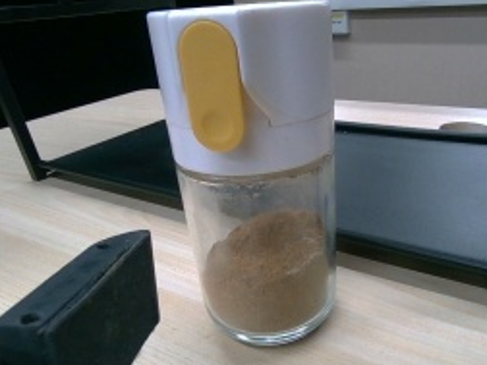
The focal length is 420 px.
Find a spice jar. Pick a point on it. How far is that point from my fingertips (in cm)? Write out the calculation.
Where the fingertips would meet: at (330, 244), depth ~ 11.2 cm
Spice jar: at (242, 55), depth ~ 13.6 cm
Forward = object depth - fingertip depth = 13.6 - 11.2 = 2.4 cm
Right of the fingertips ~ -2.7 cm
Down from the fingertips ~ -6.0 cm
Distance = sqrt(forward**2 + right**2 + down**2) = sqrt(2.4**2 + (-2.7)**2 + (-6.0)**2) = 7.0 cm
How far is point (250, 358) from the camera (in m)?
0.202
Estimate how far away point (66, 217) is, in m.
0.342
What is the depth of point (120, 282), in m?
0.079
